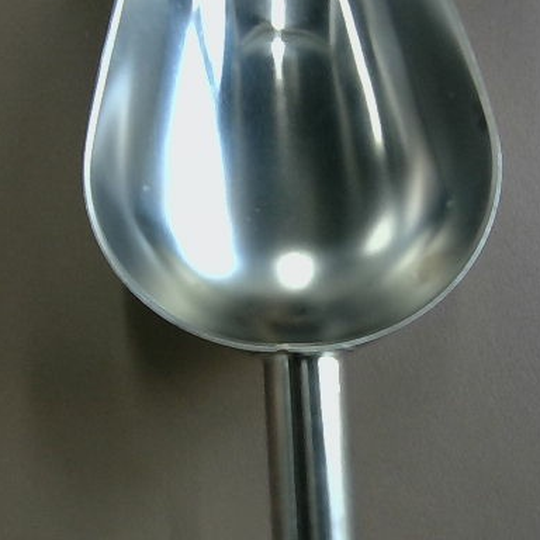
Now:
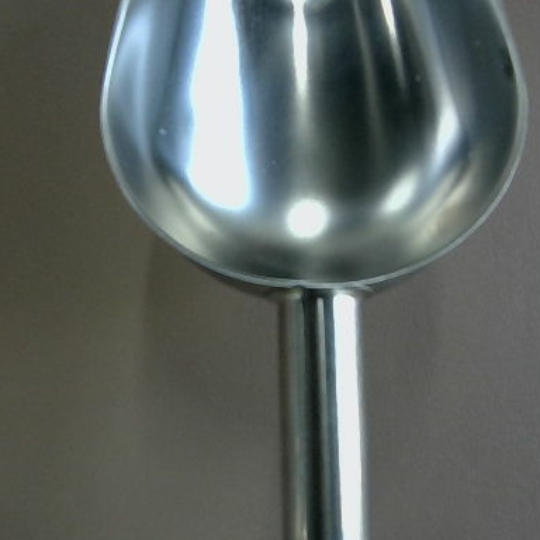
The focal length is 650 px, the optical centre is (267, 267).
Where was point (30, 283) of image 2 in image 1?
out of view
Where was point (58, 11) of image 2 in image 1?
out of view
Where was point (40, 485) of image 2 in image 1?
out of view
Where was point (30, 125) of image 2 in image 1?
out of view
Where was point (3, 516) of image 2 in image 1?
out of view
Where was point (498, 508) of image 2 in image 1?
out of view
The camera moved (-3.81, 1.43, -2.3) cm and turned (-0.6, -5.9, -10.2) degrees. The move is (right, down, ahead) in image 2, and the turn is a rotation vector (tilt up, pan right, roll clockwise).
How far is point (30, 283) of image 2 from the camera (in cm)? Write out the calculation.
Match in image 1: out of view, so can't triangulate
Depth by eye ≈ 22.5 cm
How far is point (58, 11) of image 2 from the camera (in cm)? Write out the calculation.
Match in image 1: out of view, so can't triangulate
Depth by eye ≈ 23.3 cm
